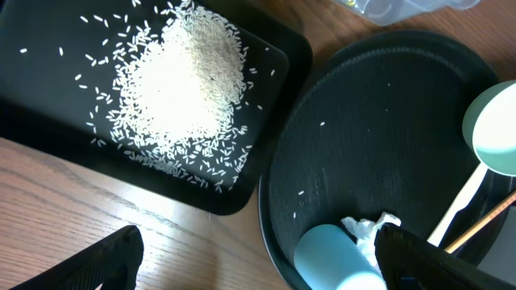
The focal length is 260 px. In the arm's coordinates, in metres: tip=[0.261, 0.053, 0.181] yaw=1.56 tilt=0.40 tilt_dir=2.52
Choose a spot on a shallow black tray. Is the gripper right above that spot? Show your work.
Shallow black tray: pixel (47, 105)
Going straight down, the gripper lands at: (216, 154)
Offset right in the image ≈ -0.154 m
Offset up in the image ≈ 0.047 m
Image right, in the arm's axes = (cos(yaw), sin(yaw)) = (cos(1.56), sin(1.56)) = (0.011, 1.000)
Image up, in the arm's axes = (-sin(yaw), cos(yaw)) = (-1.000, 0.011)
Move = offset right × image right + offset up × image up = -0.154 × (0.011, 1.000) + 0.047 × (-1.000, 0.011) = (-0.049, -0.153) m
New position = tip + move = (0.261, 0.053) + (-0.049, -0.153) = (0.212, -0.100) m
Distance to move = √((-0.049)² + (-0.153)²) = 0.161 m
Lined up (within 0.02 m)? 0.161 ≥ 0.02, so no
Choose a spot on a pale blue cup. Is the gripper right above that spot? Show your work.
Pale blue cup: pixel (334, 268)
Going straight down, the gripper lands at: (216, 154)
Offset right in the image ≈ 0.100 m
Offset up in the image ≈ -0.097 m
Image right, in the arm's axes = (cos(yaw), sin(yaw)) = (cos(1.56), sin(1.56)) = (0.011, 1.000)
Image up, in the arm's axes = (-sin(yaw), cos(yaw)) = (-1.000, 0.011)
Move = offset right × image right + offset up × image up = 0.100 × (0.011, 1.000) + (-0.097) × (-1.000, 0.011) = (0.098, 0.099) m
New position = tip + move = (0.261, 0.053) + (0.098, 0.099) = (0.359, 0.152) m
Distance to move = √(0.098² + 0.099²) = 0.139 m
Lined up (within 0.02 m)? 0.139 ≥ 0.02, so no
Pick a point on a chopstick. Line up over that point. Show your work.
Chopstick: pixel (477, 229)
Going straight down, the gripper lands at: (216, 154)
Offset right in the image ≈ 0.350 m
Offset up in the image ≈ -0.110 m
Image right, in the arm's axes = (cos(yaw), sin(yaw)) = (cos(1.56), sin(1.56)) = (0.011, 1.000)
Image up, in the arm's axes = (-sin(yaw), cos(yaw)) = (-1.000, 0.011)
Move = offset right × image right + offset up × image up = 0.350 × (0.011, 1.000) + (-0.110) × (-1.000, 0.011) = (0.114, 0.349) m
New position = tip + move = (0.261, 0.053) + (0.114, 0.349) = (0.375, 0.402) m
Distance to move = √(0.114² + 0.349²) = 0.367 m
Already lined up (within 0.02 m)? 0.367 ≥ 0.02, so no
